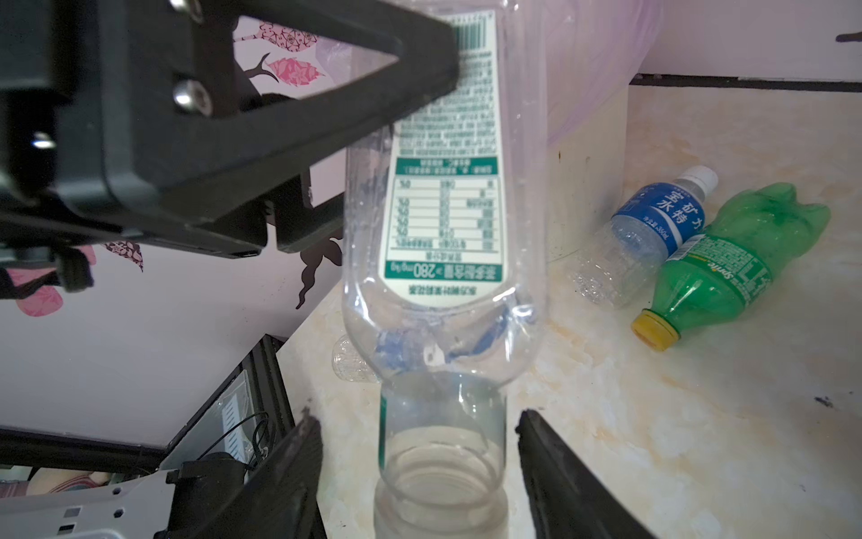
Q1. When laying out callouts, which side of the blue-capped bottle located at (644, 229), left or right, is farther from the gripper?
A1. right

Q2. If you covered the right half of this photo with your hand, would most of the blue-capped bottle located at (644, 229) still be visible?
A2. no

